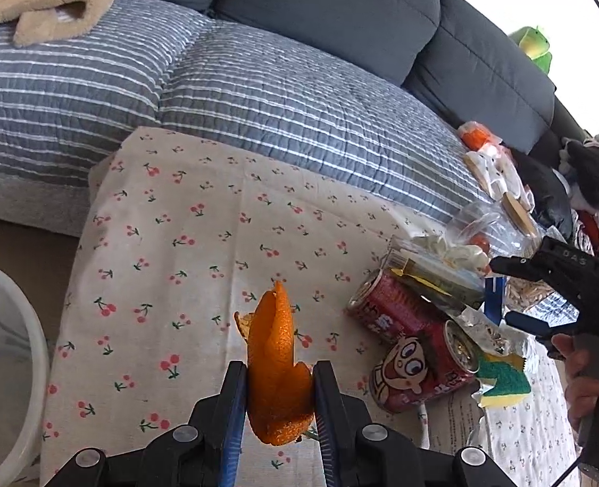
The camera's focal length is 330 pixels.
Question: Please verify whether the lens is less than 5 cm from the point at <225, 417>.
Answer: No.

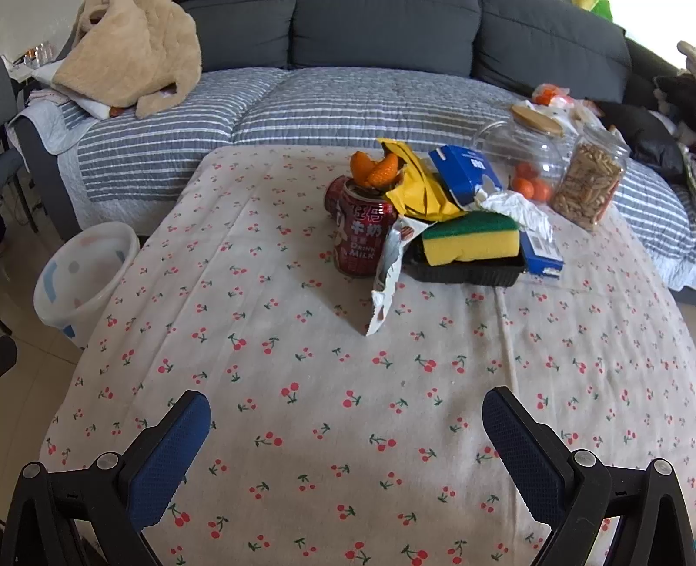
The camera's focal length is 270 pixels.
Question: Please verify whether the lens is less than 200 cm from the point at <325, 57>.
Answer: Yes.

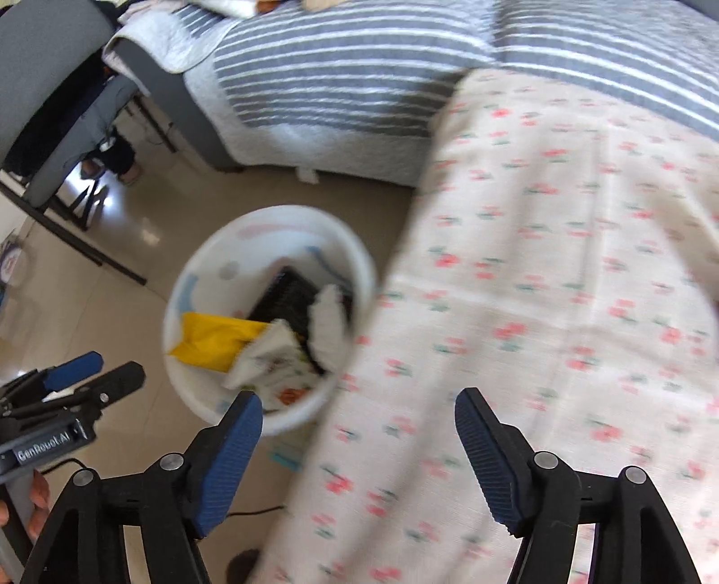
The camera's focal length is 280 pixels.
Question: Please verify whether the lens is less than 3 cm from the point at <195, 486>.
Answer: No.

